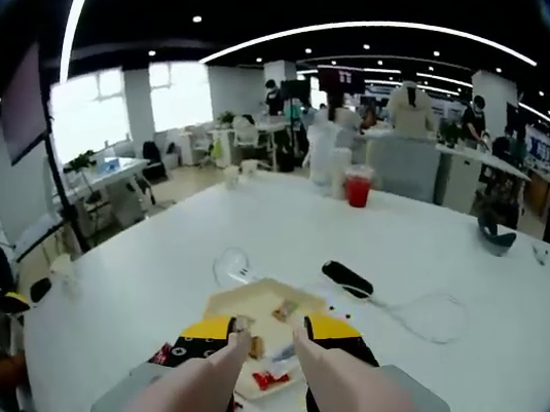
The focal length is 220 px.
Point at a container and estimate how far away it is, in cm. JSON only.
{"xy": [360, 174], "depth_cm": 63.0}
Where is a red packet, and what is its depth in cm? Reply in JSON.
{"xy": [263, 379], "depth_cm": 22.9}
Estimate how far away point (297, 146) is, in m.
4.071
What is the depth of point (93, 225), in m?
2.410
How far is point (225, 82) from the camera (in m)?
5.248
